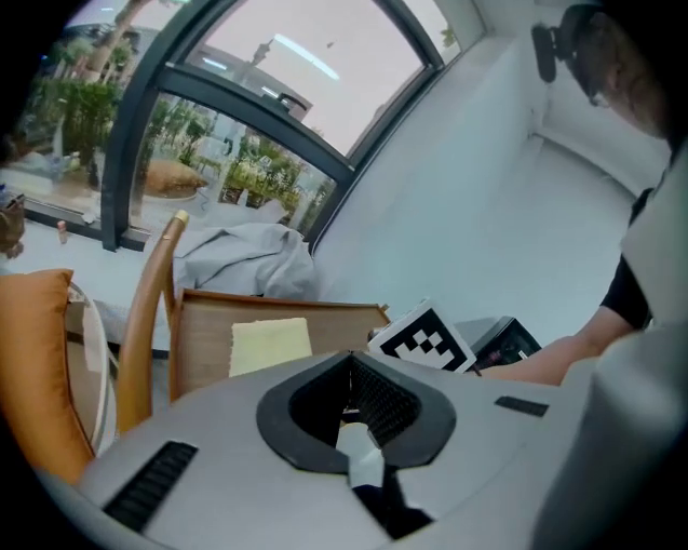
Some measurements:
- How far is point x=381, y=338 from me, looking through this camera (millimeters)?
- Somewhere near 121 millimeters.
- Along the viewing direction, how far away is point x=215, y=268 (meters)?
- 0.468 meters or so.
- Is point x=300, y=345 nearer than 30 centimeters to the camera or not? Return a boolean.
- true
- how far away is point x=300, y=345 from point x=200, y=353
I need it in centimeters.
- Around 18.0 centimeters, point to point.
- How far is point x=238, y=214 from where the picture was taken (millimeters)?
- 736 millimeters.
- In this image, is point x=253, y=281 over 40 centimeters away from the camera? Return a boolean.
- true
